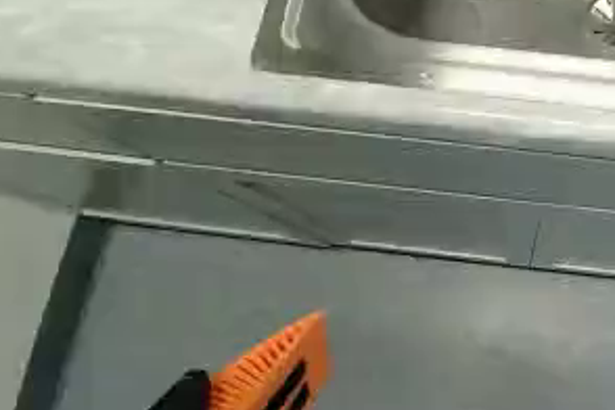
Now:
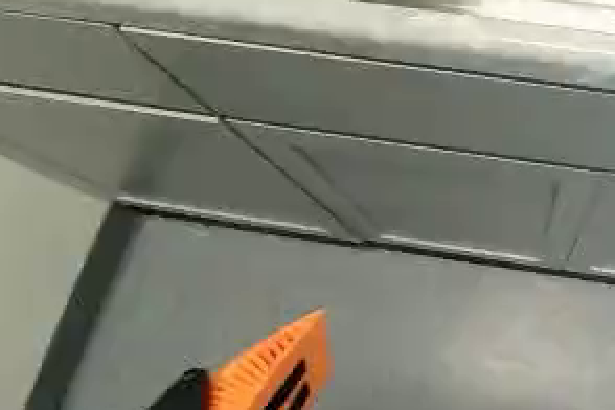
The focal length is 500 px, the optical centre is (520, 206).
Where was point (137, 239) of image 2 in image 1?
[108, 247]
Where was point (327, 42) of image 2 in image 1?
[239, 112]
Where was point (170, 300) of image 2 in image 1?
[146, 308]
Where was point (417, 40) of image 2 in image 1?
[327, 111]
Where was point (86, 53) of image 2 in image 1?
[11, 116]
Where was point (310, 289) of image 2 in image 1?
[284, 292]
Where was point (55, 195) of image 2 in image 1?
[18, 214]
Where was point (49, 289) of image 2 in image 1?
[23, 306]
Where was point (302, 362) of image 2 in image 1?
on the gripper
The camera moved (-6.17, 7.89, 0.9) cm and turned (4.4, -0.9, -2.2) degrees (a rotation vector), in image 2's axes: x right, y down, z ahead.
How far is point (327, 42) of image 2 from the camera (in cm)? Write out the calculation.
Match in image 1: (239, 112)
Lens distortion: small
Without the rotation = (239, 112) rotated by (-4.4, 0.9, 2.2) degrees = (256, 142)
Shift in y = 142 − 42 = 100 px
Pixels from centre = 142 − 206 = -64 px
Depth = (focal length × move down − pixels from centre × move ahead) ÷ shift = (500 × 7.89 − (-64) × 0.9) ÷ 100 = (3945 − (-57.6)) ÷ 100 = 4002.6 ÷ 100 = 40.0 cm
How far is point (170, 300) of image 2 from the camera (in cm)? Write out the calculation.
Match in image 1: (146, 308)
Lens distortion: small
Without the rotation = (146, 308) rotated by (-4.4, 0.9, 2.2) degrees = (147, 333)
Shift in y = 333 − 300 = 33 px
Pixels from centre = 333 − 206 = 127 px
Depth = (focal length × move down − pixels from centre × move ahead) ÷ shift = (500 × 7.89 − 127 × 0.9) ÷ 33 = (3945 − 114.3) ÷ 33 = 3830.7 ÷ 33 = 116.1 cm
